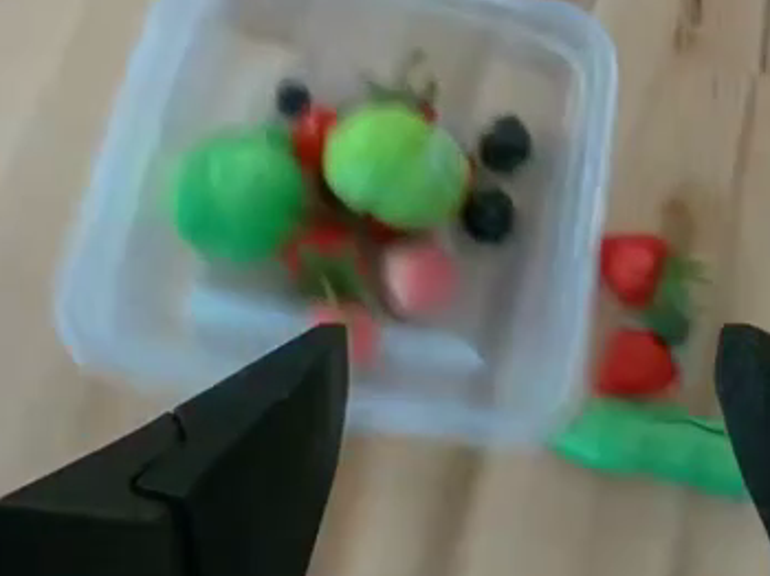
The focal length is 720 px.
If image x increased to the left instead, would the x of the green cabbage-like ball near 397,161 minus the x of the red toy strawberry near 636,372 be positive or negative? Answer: positive
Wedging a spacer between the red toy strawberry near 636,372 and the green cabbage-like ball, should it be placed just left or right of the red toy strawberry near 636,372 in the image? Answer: left
